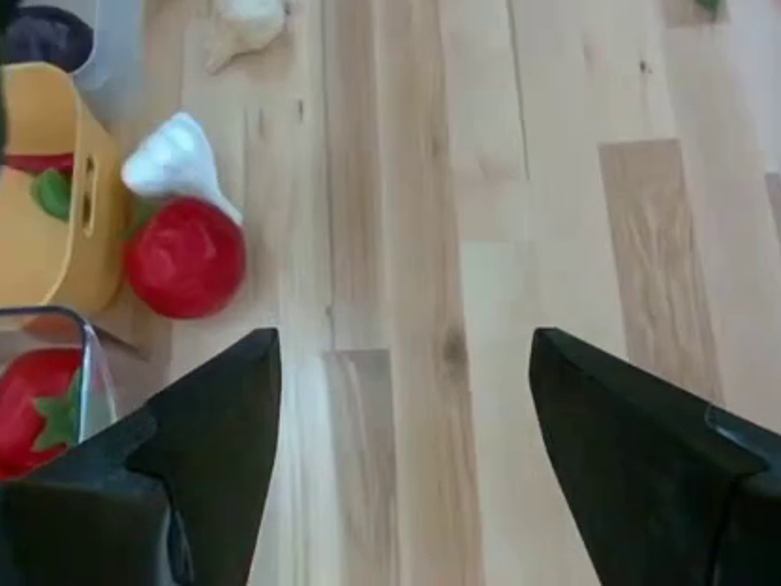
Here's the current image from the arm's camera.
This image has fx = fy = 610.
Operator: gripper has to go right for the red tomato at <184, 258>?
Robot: no
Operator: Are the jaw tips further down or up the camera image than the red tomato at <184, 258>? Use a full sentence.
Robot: In the camera image, the jaw tips appear further down.
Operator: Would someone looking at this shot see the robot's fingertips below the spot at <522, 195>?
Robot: Yes.
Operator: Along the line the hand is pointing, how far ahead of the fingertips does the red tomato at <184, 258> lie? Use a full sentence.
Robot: The gripper's remaining advance to be level with the red tomato at <184, 258> is 0.200 m.
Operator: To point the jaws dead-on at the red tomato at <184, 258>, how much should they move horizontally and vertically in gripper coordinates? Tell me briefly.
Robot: You'd move 0.097 m to the left and 0.055 m down.
